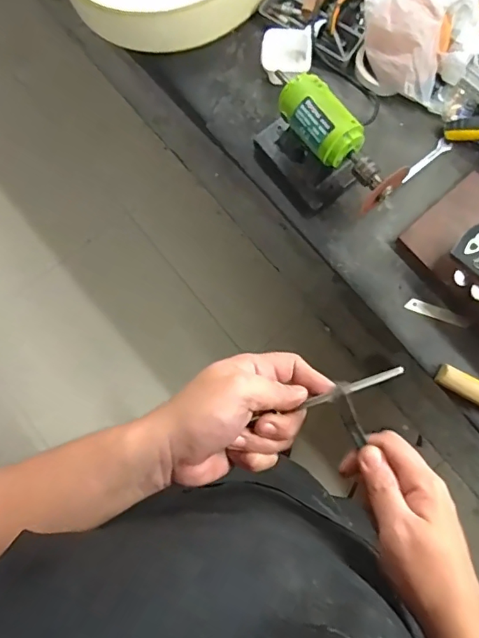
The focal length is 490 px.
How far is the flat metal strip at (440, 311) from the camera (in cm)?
73.8
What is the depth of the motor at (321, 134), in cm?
70.8
